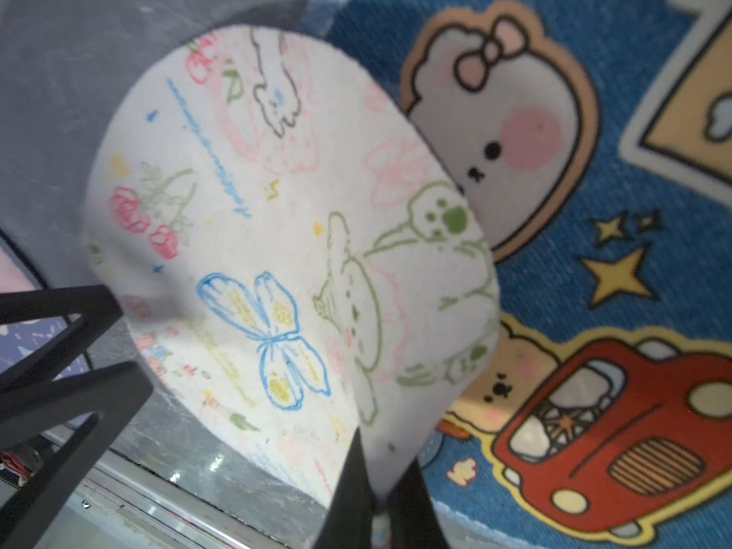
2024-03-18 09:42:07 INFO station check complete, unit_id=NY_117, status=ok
> Camera distance of the point at pixel (672, 328)?
71 mm
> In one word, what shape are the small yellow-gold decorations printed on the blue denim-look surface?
Stars
> What distance separates point (16, 119) from the camera?
125 mm
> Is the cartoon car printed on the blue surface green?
No, it's red
> Find the depth of point (29, 364).
133 mm
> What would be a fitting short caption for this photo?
Gripper holding a patterned cloth
> When you look at this photo, can you tell me which of the two, point (610, 304) or point (77, 213), is positioned farther away from the camera that took it?
point (77, 213)
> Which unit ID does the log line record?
NY_117
